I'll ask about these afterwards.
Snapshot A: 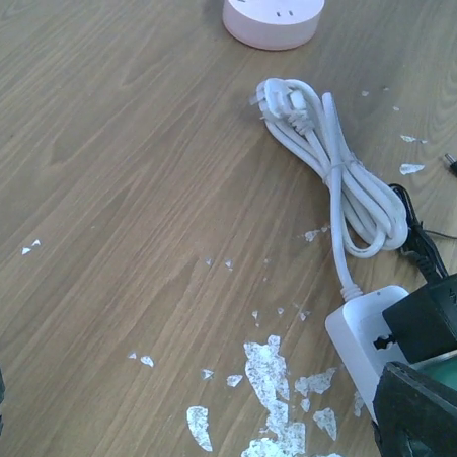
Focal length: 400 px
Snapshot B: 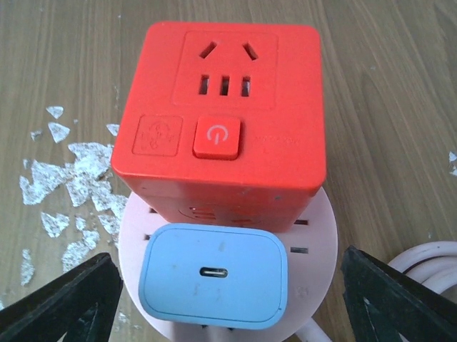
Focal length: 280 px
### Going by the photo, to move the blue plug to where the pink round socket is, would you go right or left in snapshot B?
right

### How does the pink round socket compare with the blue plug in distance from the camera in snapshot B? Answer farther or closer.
farther

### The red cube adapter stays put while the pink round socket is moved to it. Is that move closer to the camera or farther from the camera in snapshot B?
closer

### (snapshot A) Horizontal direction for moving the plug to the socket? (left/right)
left

